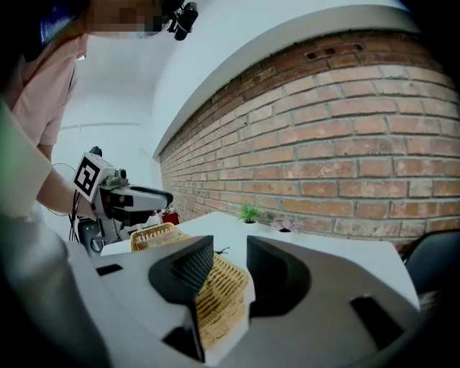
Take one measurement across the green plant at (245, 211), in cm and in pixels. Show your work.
True size ≈ 7.0 cm
Edge pixels: (240, 208), (256, 218)
Apparent size = √((256 − 240)² + (218 − 208)²) = 19 px
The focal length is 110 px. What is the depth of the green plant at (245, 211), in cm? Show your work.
Depth = focal length × true size ÷ apparent size = 110 × 7.0 ÷ 19 = 40.5 cm
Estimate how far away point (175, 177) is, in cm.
116.2
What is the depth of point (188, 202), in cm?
96.4
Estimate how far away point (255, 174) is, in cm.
43.8
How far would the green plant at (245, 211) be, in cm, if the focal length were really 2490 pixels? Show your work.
Depth = focal length × true size ÷ apparent size = 2490 × 7.0 ÷ 19 = 917.4 cm
